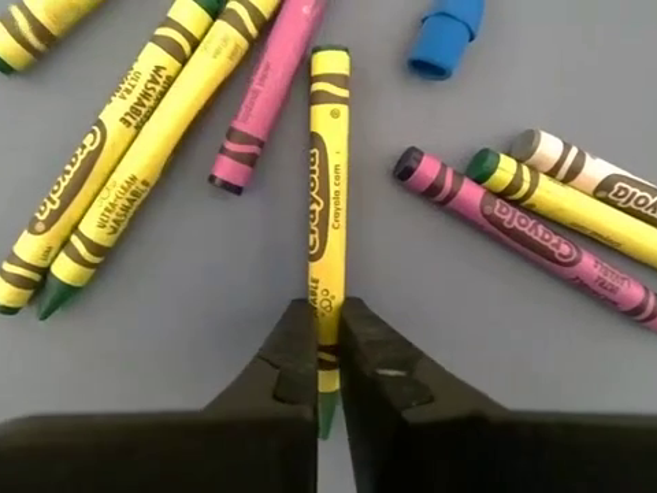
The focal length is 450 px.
The distance from the camera to point (371, 337) is 3.3 inches.
Taking depth into account, point (371, 337) and point (285, 36) are 2.5 inches apart.
Measured in 3D, the distance from point (4, 154) to point (304, 212) is 2.7 inches.
Of point (353, 21) and point (608, 388), nearest the camera position is point (353, 21).
Point (143, 22) sits 3.7 inches from the camera.
Point (304, 212) lies at roughly 4.2 inches from the camera.
From where the picture was taken, point (4, 154) is about 3.7 inches away.
The camera sees point (285, 36) at a depth of 3.7 inches.
